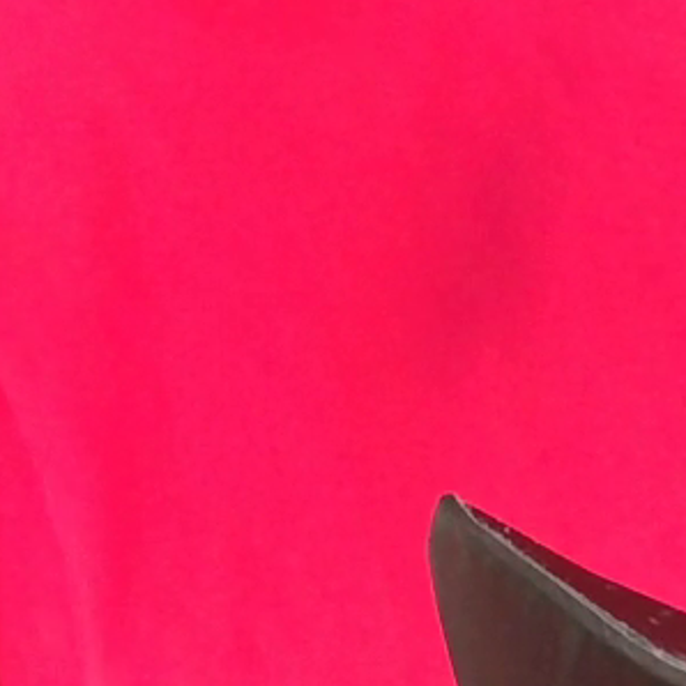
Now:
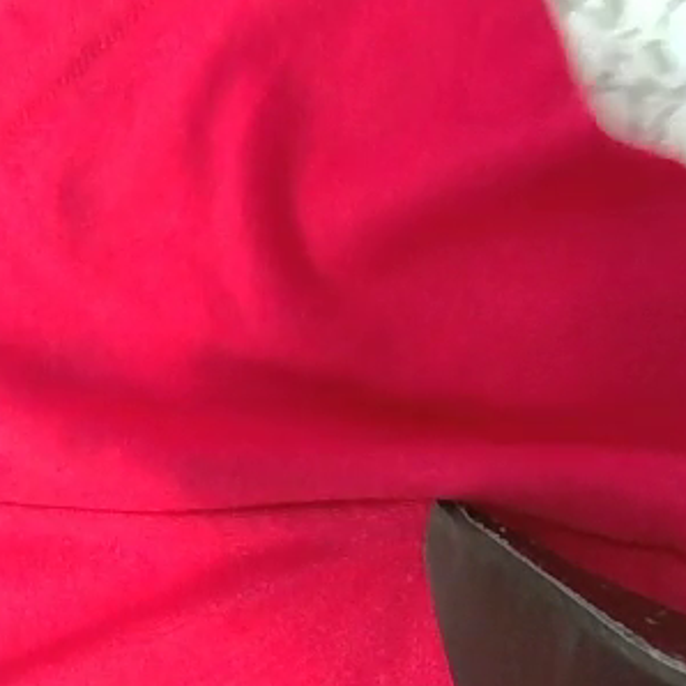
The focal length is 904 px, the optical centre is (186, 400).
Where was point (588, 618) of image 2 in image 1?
on the gripper
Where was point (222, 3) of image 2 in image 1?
out of view
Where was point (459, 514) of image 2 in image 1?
on the gripper
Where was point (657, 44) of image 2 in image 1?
out of view
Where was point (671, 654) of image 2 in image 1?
on the gripper
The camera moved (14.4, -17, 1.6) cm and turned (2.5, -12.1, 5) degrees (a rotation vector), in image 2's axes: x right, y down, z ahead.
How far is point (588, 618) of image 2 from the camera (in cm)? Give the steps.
Match in image 1: it moves with the camera, so can't triangulate
Depth ~ 9.4 cm
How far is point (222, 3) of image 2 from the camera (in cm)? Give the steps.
Match in image 1: out of view, so can't triangulate
Depth ~ 15.6 cm
